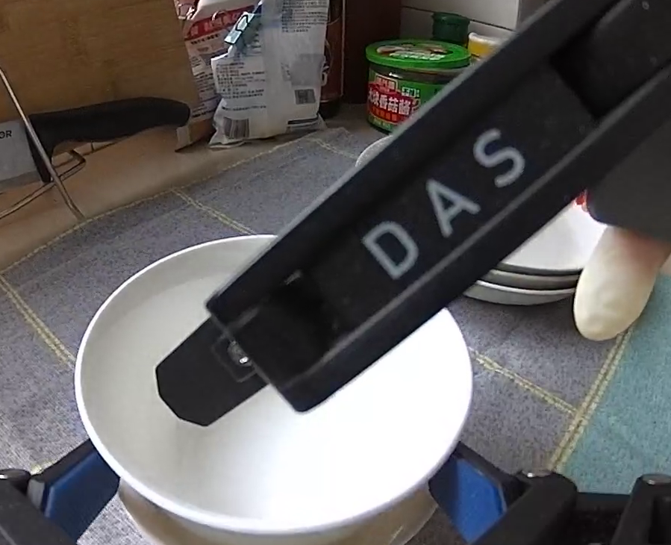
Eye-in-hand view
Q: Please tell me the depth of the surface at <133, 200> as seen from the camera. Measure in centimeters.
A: 39.2 cm or so.
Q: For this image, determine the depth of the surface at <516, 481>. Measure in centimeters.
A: Maybe 10.7 cm.
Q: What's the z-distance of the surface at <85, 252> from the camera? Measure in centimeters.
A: Maybe 33.4 cm.
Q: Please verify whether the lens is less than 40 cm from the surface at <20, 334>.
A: Yes.
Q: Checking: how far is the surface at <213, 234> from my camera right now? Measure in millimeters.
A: I'd say 358 mm.
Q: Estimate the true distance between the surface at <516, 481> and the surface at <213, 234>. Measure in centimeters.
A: Around 28.6 cm.
